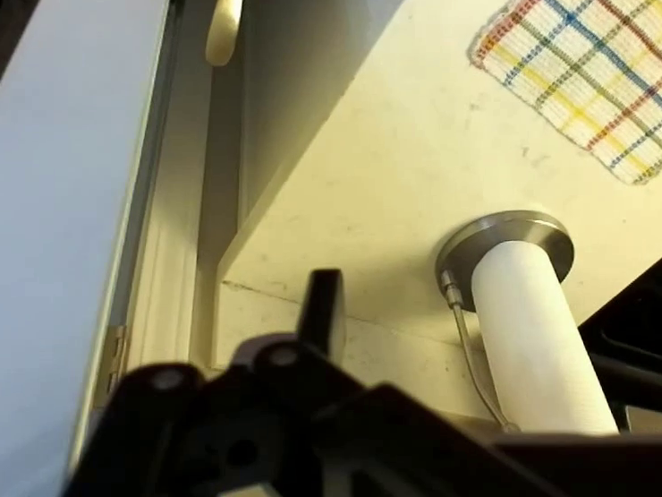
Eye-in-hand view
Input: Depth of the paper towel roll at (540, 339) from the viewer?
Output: 683 millimeters
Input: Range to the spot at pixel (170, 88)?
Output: 983 millimeters
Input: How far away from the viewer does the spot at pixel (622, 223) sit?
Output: 764 millimeters
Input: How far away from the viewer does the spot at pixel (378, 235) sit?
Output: 743 millimeters
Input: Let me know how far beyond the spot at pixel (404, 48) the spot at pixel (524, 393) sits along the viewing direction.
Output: 96 millimeters
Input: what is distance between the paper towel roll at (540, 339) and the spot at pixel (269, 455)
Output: 614 millimeters
